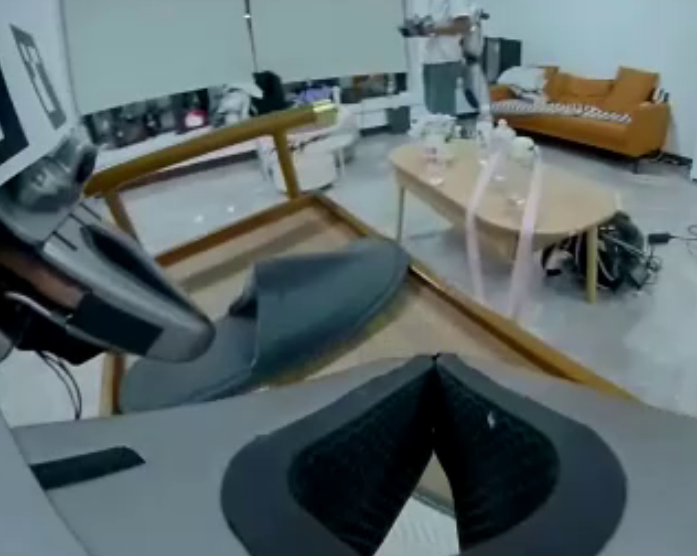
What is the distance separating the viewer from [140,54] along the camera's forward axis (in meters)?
2.533

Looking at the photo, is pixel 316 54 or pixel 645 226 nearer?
pixel 645 226

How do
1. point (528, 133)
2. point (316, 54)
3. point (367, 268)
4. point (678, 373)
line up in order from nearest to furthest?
point (367, 268) < point (678, 373) < point (528, 133) < point (316, 54)

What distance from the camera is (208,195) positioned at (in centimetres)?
257.8

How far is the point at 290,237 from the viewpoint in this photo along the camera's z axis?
1.426 feet

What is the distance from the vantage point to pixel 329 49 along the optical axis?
301.5 cm

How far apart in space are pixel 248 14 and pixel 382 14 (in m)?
1.427

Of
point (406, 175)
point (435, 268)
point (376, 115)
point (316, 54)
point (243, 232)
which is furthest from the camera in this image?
point (376, 115)

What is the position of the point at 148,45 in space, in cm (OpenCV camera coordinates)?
(-196.6, -195.9, 251.8)

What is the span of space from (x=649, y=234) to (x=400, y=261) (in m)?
1.651

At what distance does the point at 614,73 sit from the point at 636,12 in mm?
598

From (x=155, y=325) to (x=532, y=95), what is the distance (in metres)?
3.482

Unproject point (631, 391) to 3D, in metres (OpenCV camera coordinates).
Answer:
(0.770, 0.377, 0.749)

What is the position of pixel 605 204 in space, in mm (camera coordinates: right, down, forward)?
(719, -182, 749)

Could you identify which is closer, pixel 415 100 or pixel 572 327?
pixel 572 327

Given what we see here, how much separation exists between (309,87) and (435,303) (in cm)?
355.9

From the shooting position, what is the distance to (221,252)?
0.441 m

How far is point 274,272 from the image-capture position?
0.290m

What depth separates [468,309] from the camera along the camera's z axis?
253 mm

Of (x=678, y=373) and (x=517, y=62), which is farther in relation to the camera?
(x=517, y=62)

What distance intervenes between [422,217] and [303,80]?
7.704 feet

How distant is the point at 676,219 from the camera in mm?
1273

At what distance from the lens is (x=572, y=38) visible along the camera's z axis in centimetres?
215.0
